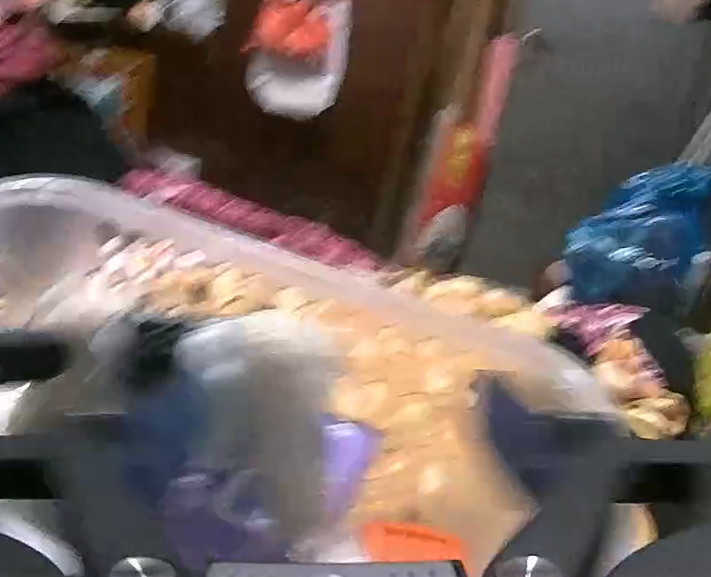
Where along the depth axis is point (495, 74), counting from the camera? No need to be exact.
246 centimeters, roughly.

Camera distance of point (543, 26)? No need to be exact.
About 231 centimeters from the camera.

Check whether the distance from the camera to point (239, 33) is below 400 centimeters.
yes

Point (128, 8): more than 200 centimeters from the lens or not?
yes

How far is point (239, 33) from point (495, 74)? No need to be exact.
It comes to 101 centimeters.

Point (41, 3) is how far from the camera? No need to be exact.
255 centimeters or so.

